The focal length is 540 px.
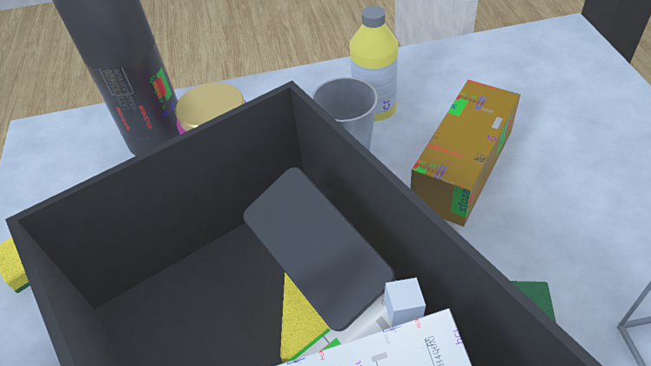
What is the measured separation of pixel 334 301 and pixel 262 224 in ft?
0.348

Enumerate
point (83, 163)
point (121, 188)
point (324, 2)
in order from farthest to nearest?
point (324, 2) > point (83, 163) > point (121, 188)

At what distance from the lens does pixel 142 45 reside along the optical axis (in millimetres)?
646

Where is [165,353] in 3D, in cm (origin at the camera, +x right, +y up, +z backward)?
(-16.6, -17.8, -56.9)

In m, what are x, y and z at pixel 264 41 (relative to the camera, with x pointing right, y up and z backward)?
(-0.275, 0.639, -2.429)

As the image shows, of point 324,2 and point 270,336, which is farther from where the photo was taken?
point 324,2

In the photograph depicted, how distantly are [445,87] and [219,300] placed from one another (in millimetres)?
457

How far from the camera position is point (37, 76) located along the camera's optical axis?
2.381 meters

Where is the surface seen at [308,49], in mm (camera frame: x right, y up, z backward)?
(-74, 589, -2365)

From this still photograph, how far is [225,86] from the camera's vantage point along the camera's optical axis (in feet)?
2.176

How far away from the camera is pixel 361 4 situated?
2.565 metres

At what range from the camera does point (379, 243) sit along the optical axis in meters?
0.576

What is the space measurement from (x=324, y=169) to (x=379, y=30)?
8.12 inches

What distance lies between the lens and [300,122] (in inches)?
23.54

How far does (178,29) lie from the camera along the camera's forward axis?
254.3 cm

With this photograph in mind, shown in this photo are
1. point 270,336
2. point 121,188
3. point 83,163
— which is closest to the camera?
point 121,188

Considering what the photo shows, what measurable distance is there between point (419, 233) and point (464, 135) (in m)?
0.213

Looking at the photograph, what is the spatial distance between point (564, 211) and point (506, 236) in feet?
0.277

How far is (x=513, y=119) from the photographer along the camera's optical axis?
70.6cm

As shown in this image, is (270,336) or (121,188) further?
(270,336)

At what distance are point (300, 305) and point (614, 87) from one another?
22.72 inches

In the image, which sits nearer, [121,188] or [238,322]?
[121,188]

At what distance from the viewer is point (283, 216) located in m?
0.519
